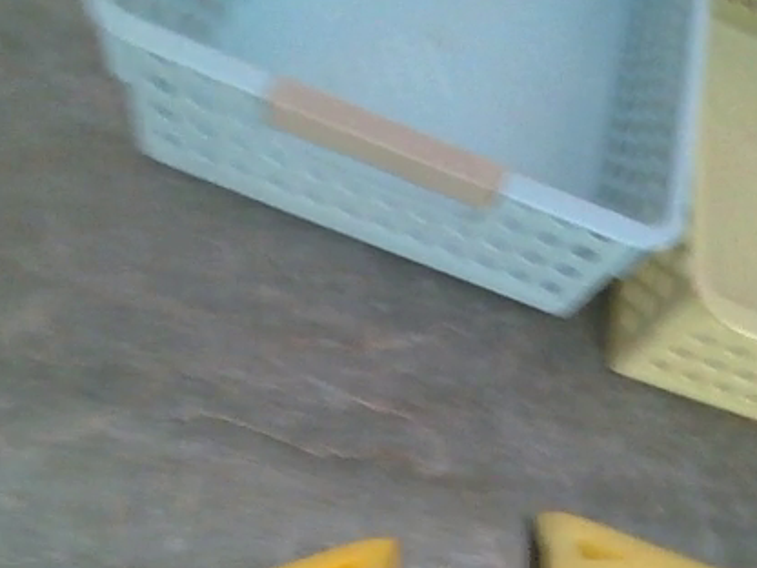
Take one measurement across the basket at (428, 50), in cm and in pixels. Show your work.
Real span ≈ 21.8 cm
Edge pixels: (124, 81), (701, 81)
Apparent span = 701 - 124 = 577 px
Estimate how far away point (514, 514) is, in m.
0.270
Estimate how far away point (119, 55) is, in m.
0.238
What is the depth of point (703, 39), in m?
0.301
